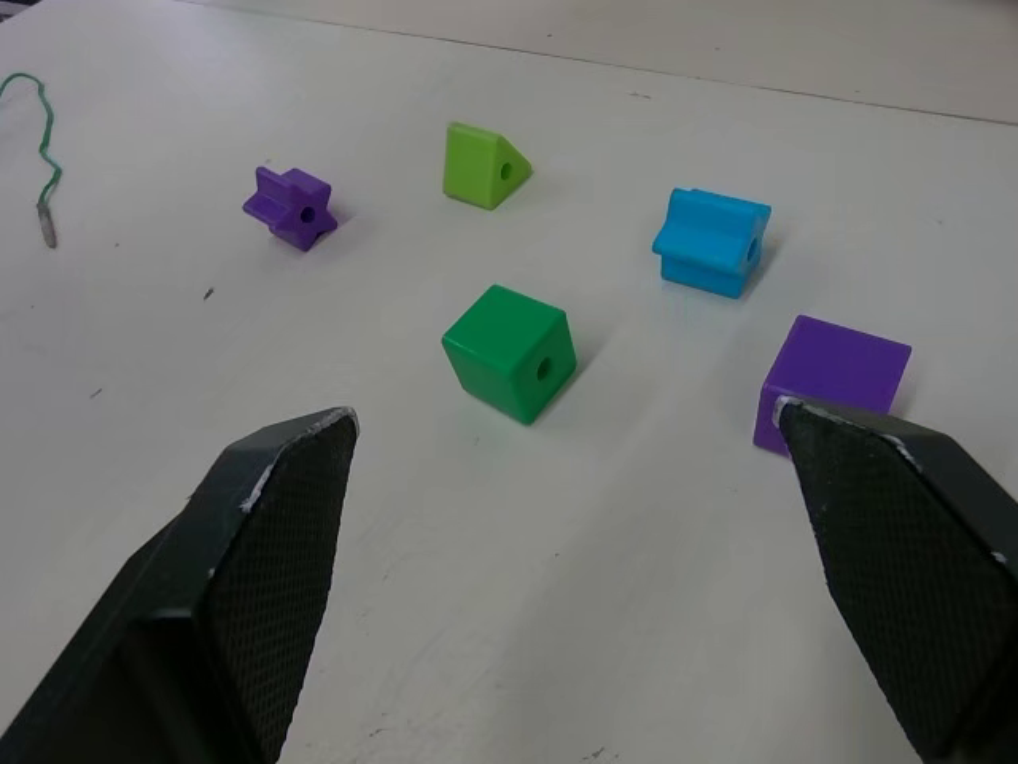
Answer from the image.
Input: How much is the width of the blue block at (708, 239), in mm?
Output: My estimate is 32 millimetres.
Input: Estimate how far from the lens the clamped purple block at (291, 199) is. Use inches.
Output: Close to 10.8 inches.
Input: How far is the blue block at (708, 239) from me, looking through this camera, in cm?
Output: The camera is 20.6 centimetres from the blue block at (708, 239).
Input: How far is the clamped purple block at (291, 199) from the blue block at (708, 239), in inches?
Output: Somewhere around 7.0 inches.
